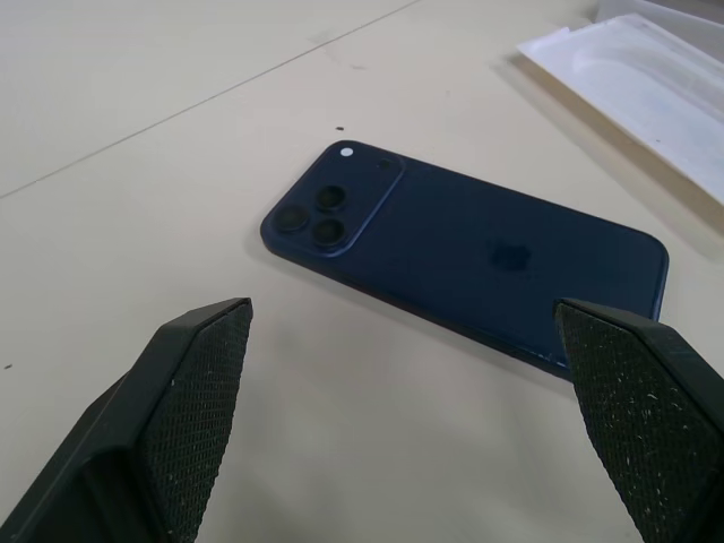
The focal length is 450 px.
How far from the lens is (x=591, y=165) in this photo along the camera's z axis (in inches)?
8.28

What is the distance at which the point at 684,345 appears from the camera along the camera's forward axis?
0.070 metres

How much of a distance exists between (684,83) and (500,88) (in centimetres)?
9.6

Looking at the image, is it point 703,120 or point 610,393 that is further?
point 703,120

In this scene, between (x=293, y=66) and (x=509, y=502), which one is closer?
(x=509, y=502)

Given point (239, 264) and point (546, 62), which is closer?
point (239, 264)

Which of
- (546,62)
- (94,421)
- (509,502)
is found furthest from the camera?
(546,62)

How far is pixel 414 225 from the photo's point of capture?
0.177 metres

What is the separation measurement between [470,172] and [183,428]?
177mm

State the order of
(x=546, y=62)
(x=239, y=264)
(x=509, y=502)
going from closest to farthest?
(x=509, y=502), (x=239, y=264), (x=546, y=62)

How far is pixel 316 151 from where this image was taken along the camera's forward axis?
0.221 m

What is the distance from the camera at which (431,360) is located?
150mm

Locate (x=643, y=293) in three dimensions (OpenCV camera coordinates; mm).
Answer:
(99, 7, 155)

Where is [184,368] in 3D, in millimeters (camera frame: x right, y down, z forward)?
(-27, 15, 68)

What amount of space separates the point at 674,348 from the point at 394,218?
12.1cm

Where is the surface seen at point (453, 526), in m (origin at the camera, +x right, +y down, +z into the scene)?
(0.023, 0.064, 0.111)

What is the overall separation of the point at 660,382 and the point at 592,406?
21 mm

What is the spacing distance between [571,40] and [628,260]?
16.4 cm

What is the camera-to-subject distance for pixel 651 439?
0.226ft

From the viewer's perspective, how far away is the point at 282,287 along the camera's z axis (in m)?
0.172

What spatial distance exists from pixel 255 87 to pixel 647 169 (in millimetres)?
212

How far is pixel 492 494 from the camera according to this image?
0.113m

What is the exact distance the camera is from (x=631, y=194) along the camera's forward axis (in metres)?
0.199
